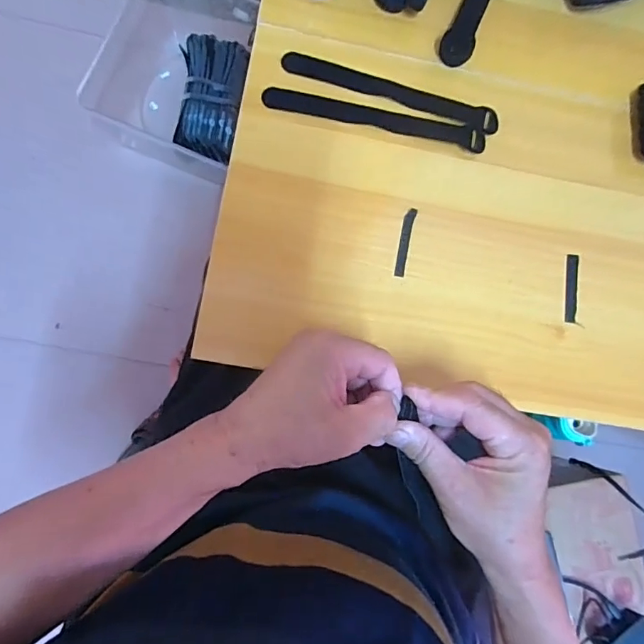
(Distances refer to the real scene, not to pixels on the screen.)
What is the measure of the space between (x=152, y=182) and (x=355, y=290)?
2.009 feet

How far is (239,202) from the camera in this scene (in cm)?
38.0

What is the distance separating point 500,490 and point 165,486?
0.197 metres

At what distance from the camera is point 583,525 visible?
26.47 inches

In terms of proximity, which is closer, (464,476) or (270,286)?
(464,476)

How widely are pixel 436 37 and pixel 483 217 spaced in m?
0.172

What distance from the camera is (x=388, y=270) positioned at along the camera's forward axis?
1.307 ft

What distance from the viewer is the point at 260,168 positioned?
0.387 metres

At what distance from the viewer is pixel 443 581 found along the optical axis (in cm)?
42.8

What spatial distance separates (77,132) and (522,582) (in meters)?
0.958

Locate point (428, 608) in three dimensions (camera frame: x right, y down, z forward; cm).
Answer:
(7.7, 20.7, 33.8)

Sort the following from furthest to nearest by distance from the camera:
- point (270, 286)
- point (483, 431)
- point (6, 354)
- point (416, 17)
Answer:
point (6, 354) → point (416, 17) → point (270, 286) → point (483, 431)

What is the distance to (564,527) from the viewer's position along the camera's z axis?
2.225ft

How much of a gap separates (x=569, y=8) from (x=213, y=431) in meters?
0.500

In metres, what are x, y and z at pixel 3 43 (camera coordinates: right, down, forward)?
(-0.591, -0.516, 0.866)

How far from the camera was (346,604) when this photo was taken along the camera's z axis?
0.297 m

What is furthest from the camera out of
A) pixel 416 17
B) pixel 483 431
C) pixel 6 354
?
pixel 6 354

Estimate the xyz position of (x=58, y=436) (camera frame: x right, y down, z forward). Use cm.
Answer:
(-47.8, 20.8, 84.8)

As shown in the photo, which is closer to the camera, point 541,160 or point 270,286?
point 270,286

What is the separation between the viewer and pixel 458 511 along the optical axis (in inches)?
11.26

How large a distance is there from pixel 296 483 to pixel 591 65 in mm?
484

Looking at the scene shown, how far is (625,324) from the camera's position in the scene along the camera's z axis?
1.372 ft

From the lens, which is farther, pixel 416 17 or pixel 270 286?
pixel 416 17
